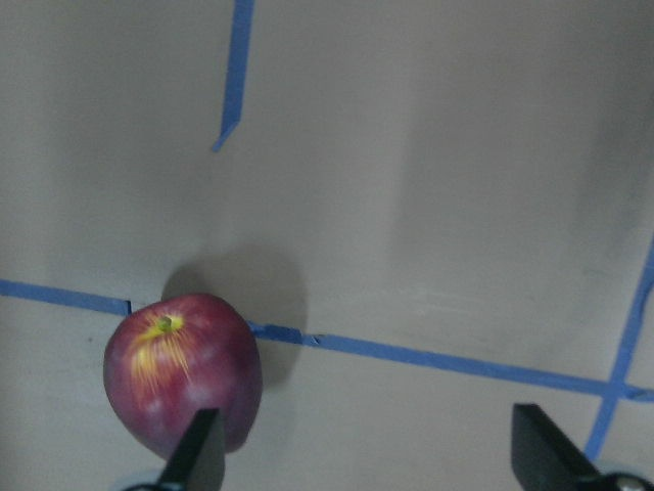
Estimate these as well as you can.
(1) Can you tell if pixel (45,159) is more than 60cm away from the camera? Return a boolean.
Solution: False
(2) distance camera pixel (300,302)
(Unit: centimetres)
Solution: 27.6cm
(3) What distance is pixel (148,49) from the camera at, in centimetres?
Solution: 24.6cm
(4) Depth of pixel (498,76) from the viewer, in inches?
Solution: 9.5in
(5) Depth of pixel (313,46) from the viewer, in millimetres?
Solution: 242mm
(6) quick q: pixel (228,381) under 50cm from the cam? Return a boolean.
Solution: True
